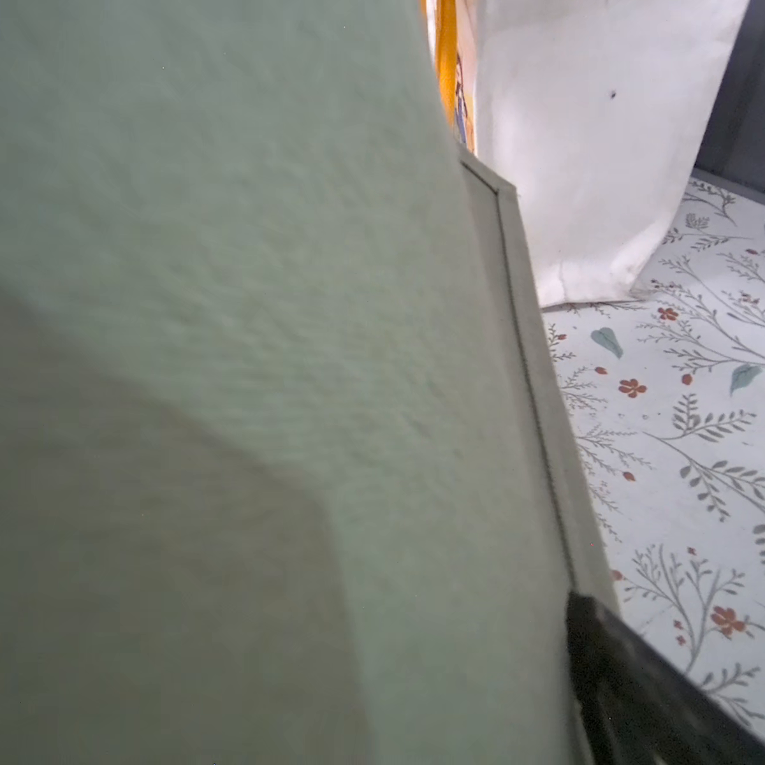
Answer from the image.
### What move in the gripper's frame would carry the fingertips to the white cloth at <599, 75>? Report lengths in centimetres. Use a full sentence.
The gripper should go 13.8 cm right, 12.3 cm up and 24.4 cm forward.

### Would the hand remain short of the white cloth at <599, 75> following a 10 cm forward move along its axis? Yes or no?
Yes.

